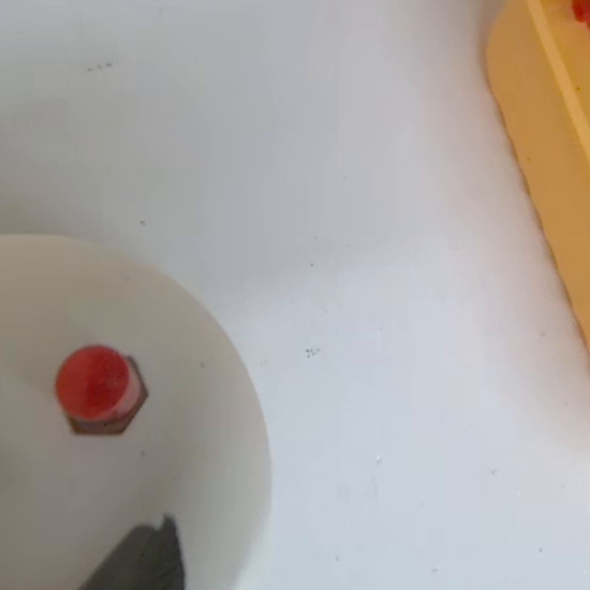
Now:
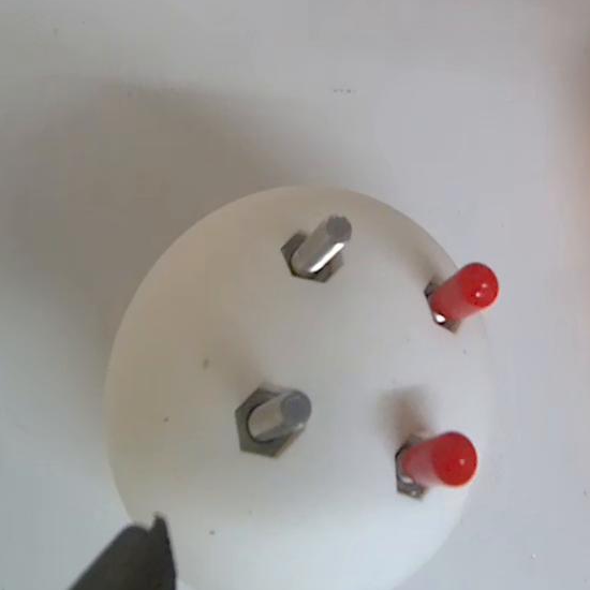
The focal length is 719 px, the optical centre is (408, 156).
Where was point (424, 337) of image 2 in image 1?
[51, 463]
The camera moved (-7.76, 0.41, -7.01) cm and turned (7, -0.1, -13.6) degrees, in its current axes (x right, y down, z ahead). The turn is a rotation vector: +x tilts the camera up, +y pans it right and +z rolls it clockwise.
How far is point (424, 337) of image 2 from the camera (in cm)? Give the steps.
Match in image 1: (51, 463)
Lens distortion: small, but non-square pixels can throw off triangulation
Depth ≈ 18.9 cm
